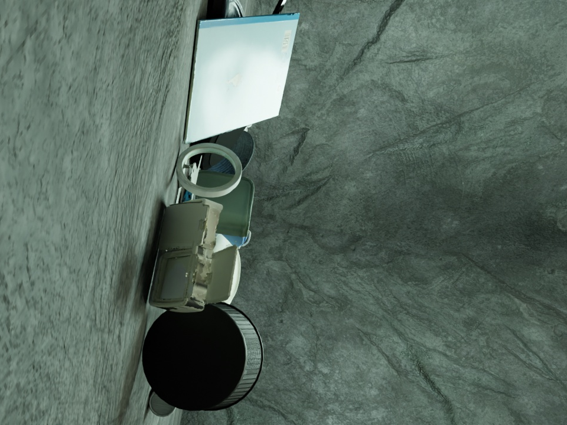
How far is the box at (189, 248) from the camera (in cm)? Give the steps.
Opposite edges: (202, 199), (181, 312)
True span ≈ 14.2 cm
Apparent span = √((202 - 181)² + (312 - 199)²) = 115 px
Focal length ≈ 540 px
Depth = focal length · true span / apparent span = 540 · 14.2 / 115 = 66.7 cm
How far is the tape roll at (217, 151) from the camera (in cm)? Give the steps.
Opposite edges: (175, 170), (242, 170)
True span ≈ 9.4 cm
Apparent span = 242 - 175 = 67 px
Depth = focal length · true span / apparent span = 540 · 9.4 / 67 = 75.8 cm
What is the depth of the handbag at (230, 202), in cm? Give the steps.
Opposite edges: (225, 174), (225, 235)
True span ≈ 11.0 cm
Apparent span = 235 - 174 = 61 px
Depth = focal length · true span / apparent span = 540 · 11.0 / 61 = 97.4 cm
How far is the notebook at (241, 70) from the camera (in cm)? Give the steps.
Opposite edges: (240, 17), (240, 128)
True span ≈ 17.3 cm
Apparent span = 128 - 17 = 111 px
Depth = focal length · true span / apparent span = 540 · 17.3 / 111 = 84.2 cm
